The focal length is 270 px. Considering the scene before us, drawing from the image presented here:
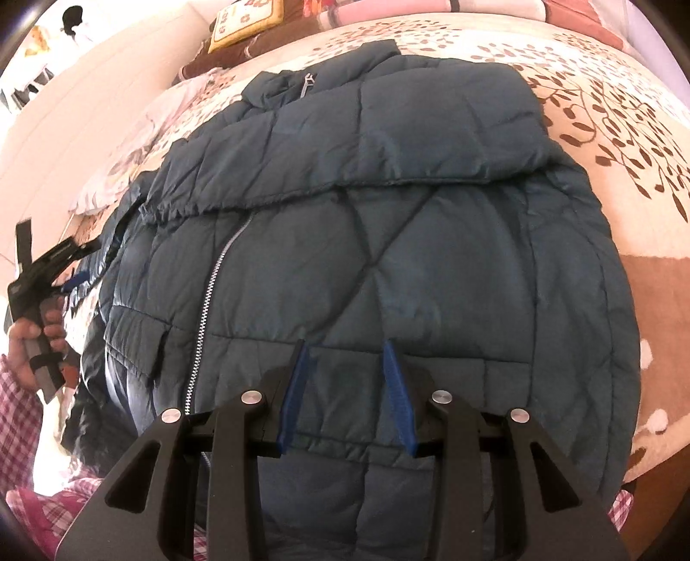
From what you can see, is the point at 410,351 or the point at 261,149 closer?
the point at 410,351

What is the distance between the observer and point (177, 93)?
0.631 metres

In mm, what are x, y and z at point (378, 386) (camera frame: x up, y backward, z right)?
(-49, -119, 16)

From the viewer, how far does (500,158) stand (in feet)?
0.441

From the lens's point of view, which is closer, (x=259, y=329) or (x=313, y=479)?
(x=313, y=479)

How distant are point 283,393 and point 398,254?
0.318 feet

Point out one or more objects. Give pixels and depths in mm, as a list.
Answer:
- folded sleeve [388, 130]: 169 mm
- dark teal jacket [431, 259]: 138 mm

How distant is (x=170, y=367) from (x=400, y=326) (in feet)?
0.543

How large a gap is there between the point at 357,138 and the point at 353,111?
0.043 m

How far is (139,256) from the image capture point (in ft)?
0.760

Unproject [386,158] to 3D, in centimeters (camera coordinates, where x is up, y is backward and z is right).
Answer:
(8.3, -16.2, 2.8)

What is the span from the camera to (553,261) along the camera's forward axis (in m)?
0.117

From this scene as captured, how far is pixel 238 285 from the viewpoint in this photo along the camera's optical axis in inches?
6.55

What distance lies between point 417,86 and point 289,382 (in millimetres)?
252

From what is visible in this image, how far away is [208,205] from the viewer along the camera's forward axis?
21.9 centimetres

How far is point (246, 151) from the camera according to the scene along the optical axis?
0.725 feet

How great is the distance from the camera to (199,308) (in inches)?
6.82

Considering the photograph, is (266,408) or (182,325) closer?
(266,408)
